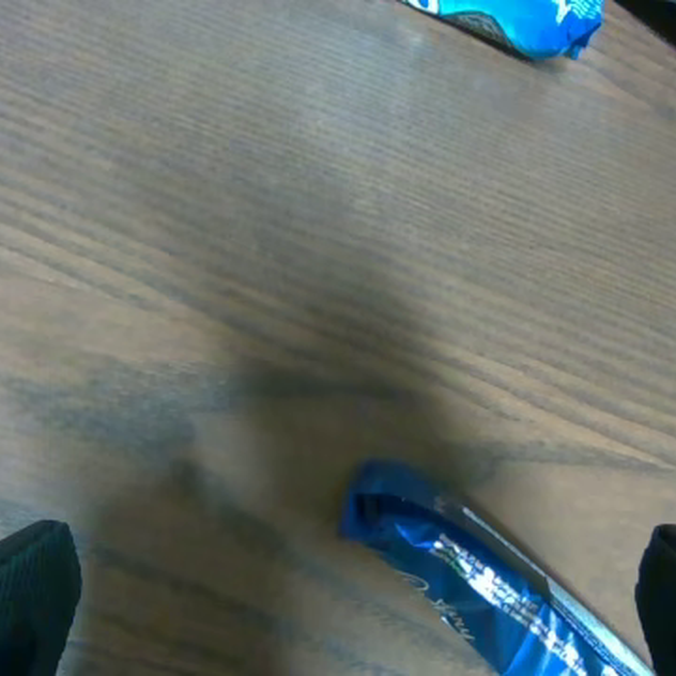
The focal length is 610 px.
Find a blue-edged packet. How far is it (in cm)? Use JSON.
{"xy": [506, 607], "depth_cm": 18.1}
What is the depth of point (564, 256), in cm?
25.5
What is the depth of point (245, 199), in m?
0.229
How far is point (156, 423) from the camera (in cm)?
19.2
